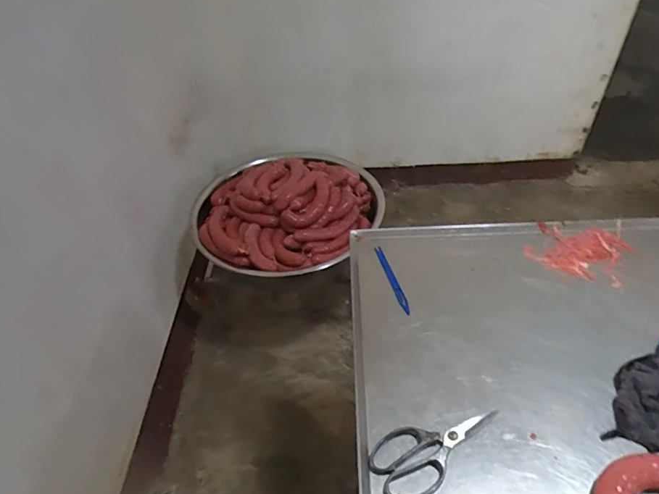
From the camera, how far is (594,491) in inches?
23.35

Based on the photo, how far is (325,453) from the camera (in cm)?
141.9

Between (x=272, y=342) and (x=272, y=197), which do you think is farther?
(x=272, y=342)

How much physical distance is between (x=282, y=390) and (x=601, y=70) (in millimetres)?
1900

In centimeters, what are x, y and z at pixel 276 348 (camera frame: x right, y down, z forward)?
(-19.6, 37.8, 169.5)

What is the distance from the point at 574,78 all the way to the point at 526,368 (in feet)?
6.05

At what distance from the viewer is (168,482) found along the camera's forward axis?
51.91 inches

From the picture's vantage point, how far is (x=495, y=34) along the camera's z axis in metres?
2.19

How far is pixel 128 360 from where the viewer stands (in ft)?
4.12

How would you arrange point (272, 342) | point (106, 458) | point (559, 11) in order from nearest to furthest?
point (106, 458)
point (272, 342)
point (559, 11)

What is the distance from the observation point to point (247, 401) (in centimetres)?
155.9

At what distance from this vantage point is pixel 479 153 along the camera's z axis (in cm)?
239.3

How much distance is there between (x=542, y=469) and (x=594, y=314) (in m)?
0.31

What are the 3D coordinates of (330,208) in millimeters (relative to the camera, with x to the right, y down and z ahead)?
(4, -120, 1456)

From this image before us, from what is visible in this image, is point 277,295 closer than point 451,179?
Yes

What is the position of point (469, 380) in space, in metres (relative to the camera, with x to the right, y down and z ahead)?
(0.224, 0.215, 0.737)

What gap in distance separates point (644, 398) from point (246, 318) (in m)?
1.31

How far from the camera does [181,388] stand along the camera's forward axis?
4.962 ft

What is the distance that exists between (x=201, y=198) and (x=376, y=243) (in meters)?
0.81

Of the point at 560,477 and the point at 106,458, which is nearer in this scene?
the point at 560,477

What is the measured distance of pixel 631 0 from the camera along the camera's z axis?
6.038 feet

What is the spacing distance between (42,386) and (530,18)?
90.78 inches

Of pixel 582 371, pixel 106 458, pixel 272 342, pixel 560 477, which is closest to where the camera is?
pixel 560 477
